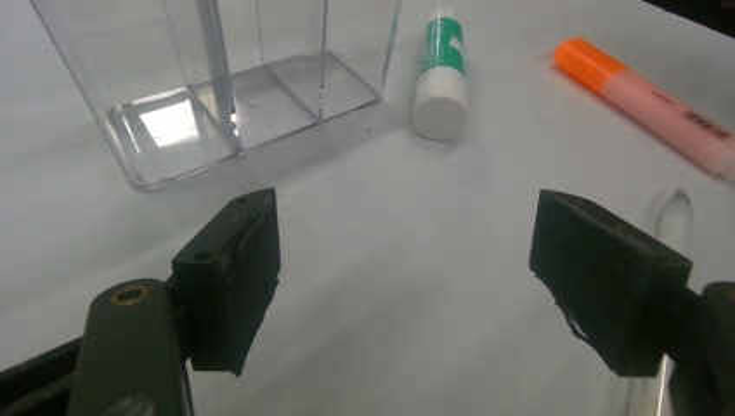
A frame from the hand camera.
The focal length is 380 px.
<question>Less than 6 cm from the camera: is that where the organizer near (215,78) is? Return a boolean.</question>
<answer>false</answer>
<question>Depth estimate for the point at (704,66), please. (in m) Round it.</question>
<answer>It's about 0.28 m away.</answer>
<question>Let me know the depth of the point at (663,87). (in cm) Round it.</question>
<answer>Looks like 25 cm.</answer>
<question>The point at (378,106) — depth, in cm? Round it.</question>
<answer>That's 20 cm.</answer>
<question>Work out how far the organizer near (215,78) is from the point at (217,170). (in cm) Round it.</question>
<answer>It's about 4 cm.</answer>
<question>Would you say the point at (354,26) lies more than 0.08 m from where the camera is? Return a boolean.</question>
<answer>true</answer>
